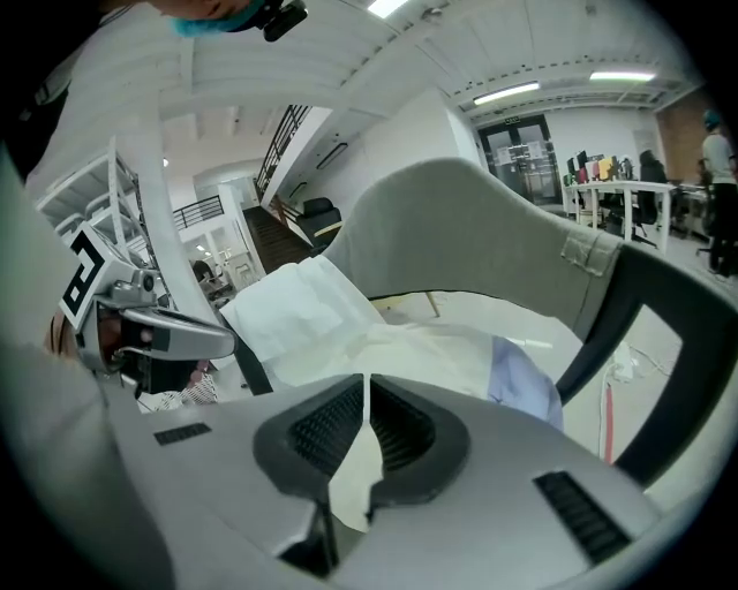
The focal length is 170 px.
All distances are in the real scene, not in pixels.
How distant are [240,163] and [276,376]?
9.510 metres

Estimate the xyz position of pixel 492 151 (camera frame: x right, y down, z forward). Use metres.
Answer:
(3.335, -3.833, 3.314)

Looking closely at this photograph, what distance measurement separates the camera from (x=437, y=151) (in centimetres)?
240.1

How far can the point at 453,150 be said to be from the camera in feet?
7.308

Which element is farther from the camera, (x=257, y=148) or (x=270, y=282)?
(x=257, y=148)

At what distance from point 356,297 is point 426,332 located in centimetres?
15.3

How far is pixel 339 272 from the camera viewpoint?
35.2 cm

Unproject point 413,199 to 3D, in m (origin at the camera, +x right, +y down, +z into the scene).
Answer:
(0.088, -0.186, 0.316)

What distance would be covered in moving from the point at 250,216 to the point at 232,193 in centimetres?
358.4

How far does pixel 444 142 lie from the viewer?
7.362ft

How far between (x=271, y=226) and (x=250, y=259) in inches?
99.56

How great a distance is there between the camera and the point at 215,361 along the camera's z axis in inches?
47.22

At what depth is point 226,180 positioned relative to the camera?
5367mm

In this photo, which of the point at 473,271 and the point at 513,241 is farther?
the point at 473,271

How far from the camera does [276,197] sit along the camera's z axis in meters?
4.909

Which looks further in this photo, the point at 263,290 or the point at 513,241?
the point at 263,290

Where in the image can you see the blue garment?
(525, 375)

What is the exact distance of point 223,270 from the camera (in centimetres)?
490.7
